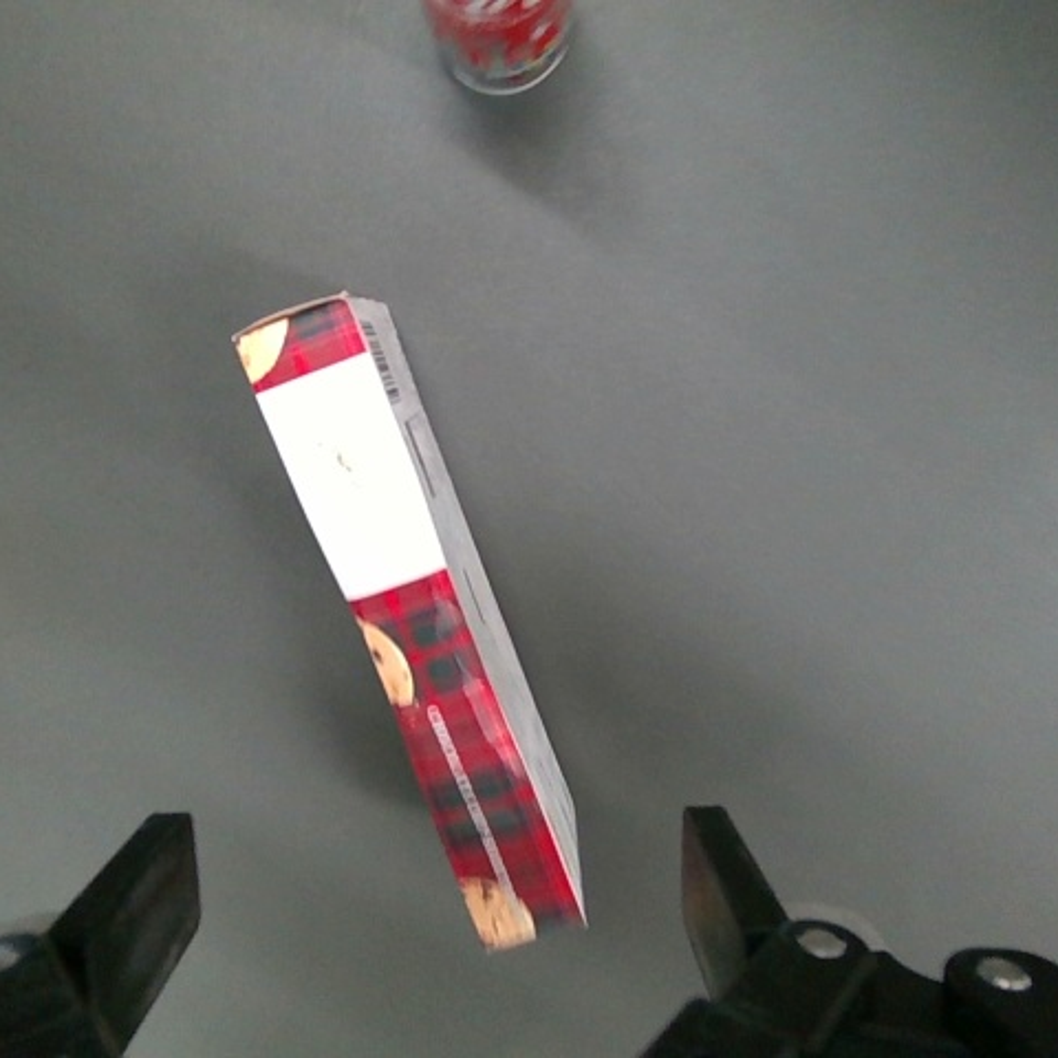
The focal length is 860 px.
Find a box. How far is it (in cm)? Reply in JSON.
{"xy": [411, 622], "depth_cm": 27.4}
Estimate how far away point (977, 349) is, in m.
0.322
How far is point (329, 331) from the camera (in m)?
0.254
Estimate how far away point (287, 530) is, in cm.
35.5
